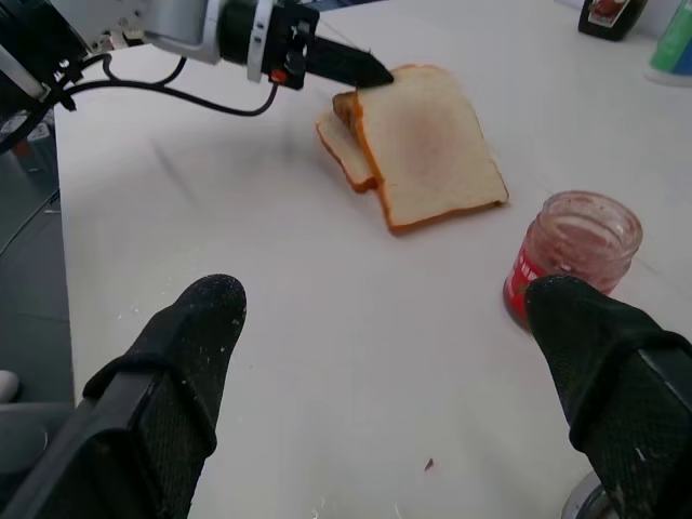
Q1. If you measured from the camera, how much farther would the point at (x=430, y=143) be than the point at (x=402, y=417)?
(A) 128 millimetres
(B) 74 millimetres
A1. (A)

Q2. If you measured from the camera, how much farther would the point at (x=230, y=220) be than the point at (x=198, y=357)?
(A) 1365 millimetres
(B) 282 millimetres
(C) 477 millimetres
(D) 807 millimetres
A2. (B)

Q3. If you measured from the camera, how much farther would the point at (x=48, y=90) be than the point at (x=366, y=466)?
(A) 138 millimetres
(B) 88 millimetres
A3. (B)

